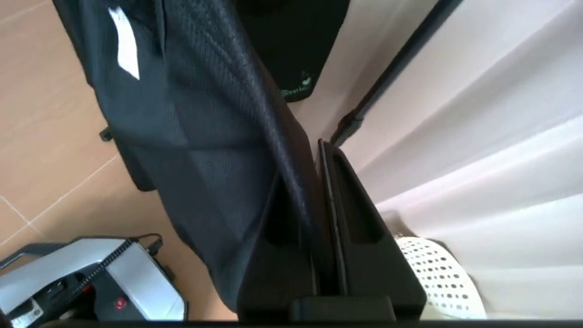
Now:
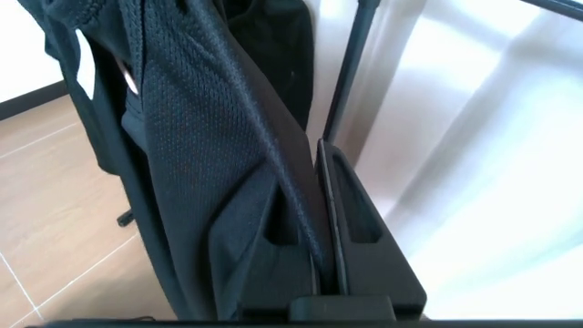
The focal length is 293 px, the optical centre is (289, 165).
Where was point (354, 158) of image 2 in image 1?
[379, 91]
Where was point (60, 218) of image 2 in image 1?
[32, 130]
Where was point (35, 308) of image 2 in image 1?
[29, 222]
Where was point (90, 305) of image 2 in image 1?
[86, 220]
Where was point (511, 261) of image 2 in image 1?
[510, 200]
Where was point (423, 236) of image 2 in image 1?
[431, 172]
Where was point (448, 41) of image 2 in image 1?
out of view
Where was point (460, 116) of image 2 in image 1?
[512, 59]
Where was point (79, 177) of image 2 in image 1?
[45, 83]
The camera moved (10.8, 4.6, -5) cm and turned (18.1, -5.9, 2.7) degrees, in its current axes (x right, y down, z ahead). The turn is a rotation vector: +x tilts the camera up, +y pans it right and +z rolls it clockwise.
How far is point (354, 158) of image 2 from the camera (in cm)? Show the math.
In image 1: (379, 91)
Lens distortion: small
Without the rotation = (379, 91) rotated by (-18.1, 5.9, -2.7) degrees = (409, 179)
Parallax in x = 409 - 354 = 55 px
Pixels from centre = 409 - 289 = 120 px
Depth = (focal length * move right - pixels from centre * move ahead) / parallax = (293 * 10.8 - 120 * (-5)) / 55 = (3164.4 - (-600)) / 55 = 3764.4 / 55 = 68.4 cm
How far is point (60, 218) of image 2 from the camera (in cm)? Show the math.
In image 1: (32, 130)
Lens distortion: small
Without the rotation = (32, 130) rotated by (-18.1, 5.9, -2.7) degrees = (78, 233)
Parallax in x = 78 - 60 = 18 px
Pixels from centre = 78 - 289 = -211 px
Depth = (focal length * move right - pixels from centre * move ahead) / parallax = (293 * 10.8 - (-211) * (-5)) / 18 = (3164.4 - 1055) / 18 = 2109.4 / 18 = 117.2 cm
